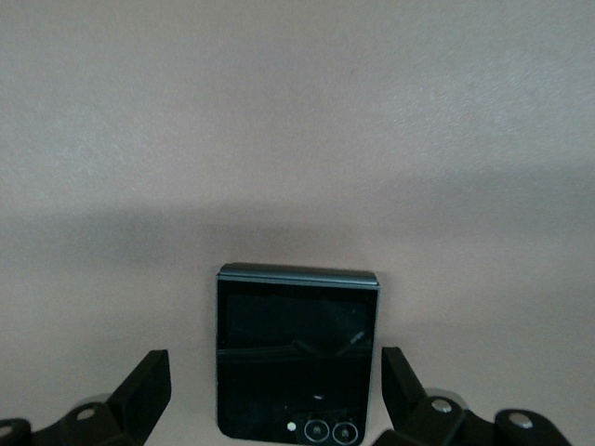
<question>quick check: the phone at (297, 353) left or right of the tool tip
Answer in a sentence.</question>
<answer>The phone at (297, 353) lies to the gripper's right.</answer>
